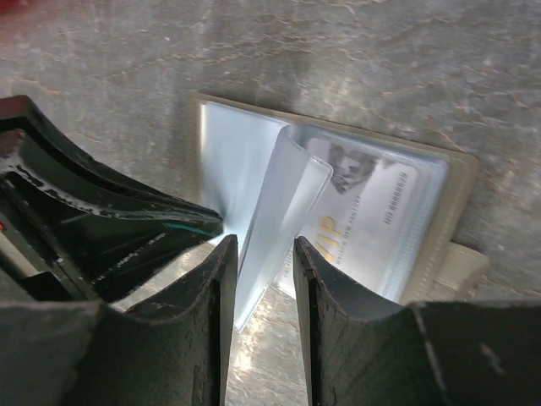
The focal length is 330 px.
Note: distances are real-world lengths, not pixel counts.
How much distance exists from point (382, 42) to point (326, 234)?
0.094 meters

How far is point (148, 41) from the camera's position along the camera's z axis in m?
0.215

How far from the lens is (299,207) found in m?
0.168

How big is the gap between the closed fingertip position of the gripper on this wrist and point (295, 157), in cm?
4.5

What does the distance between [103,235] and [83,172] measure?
32mm

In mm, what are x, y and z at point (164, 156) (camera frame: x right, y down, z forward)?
(-74, -33, 233)

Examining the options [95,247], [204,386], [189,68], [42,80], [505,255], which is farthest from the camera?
[42,80]

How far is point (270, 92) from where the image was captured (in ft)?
0.598

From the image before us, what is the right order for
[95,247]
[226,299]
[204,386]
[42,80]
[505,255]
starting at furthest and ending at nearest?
[42,80] → [95,247] → [505,255] → [226,299] → [204,386]

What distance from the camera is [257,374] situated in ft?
0.794

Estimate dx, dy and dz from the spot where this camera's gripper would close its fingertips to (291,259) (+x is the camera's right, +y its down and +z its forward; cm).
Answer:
(1.5, 1.4, 4.1)

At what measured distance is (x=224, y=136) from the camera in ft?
0.660

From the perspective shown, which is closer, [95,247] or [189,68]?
[95,247]

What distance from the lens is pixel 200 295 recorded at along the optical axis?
3.28 inches

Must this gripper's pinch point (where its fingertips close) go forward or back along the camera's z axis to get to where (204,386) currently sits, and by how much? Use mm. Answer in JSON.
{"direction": "back", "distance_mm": 74}

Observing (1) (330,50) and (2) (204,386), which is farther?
(1) (330,50)

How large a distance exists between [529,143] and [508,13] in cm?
5.1

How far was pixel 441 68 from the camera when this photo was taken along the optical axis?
14.1 centimetres

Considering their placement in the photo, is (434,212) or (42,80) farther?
(42,80)

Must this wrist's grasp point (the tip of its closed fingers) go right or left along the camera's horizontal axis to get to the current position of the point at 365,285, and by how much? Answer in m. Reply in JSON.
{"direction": "right", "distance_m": 0.051}

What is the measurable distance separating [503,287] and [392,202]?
63 millimetres

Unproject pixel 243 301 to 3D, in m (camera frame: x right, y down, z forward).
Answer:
(-0.014, 0.054, 0.183)

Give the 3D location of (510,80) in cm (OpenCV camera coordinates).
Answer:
(9.6, -4.9, 13.0)

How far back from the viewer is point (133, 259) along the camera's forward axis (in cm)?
18.1

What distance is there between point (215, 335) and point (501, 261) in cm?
13.4

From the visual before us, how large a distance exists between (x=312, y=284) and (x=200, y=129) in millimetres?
148

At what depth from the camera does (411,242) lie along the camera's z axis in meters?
0.157
